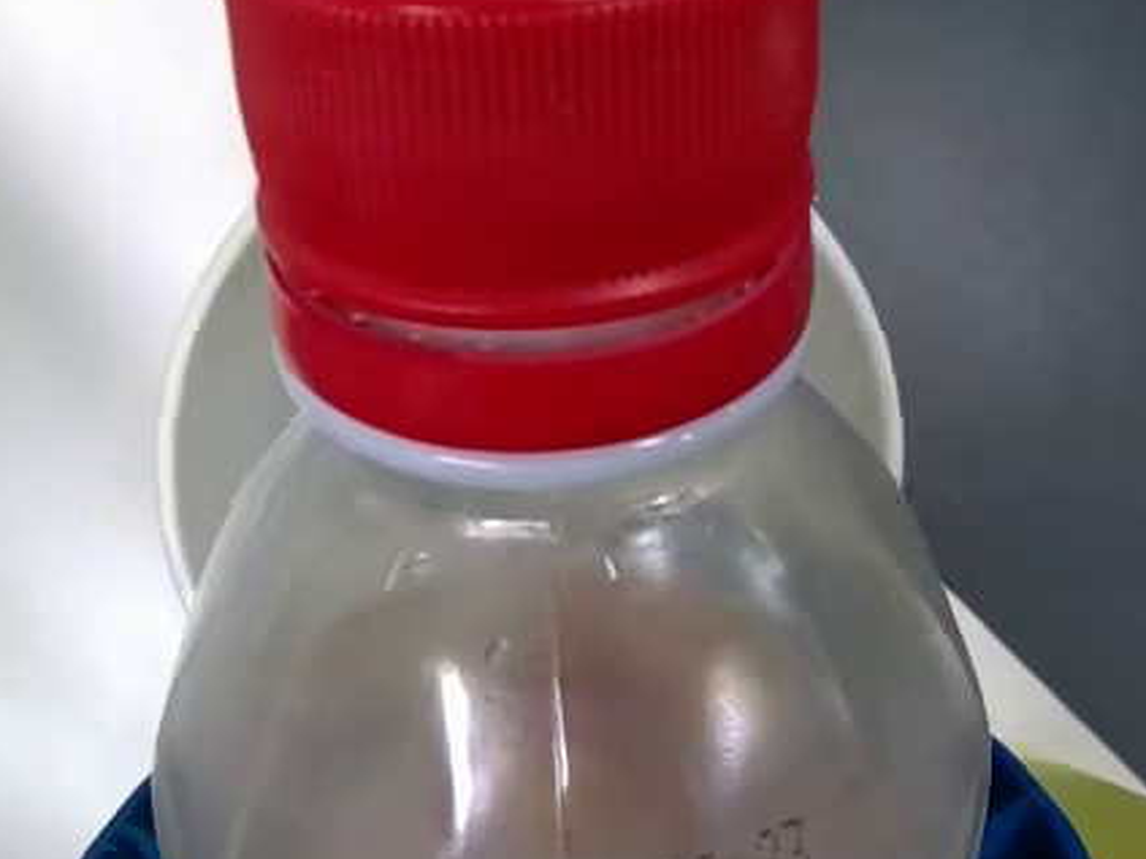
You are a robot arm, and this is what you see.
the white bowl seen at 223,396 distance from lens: 324 mm.
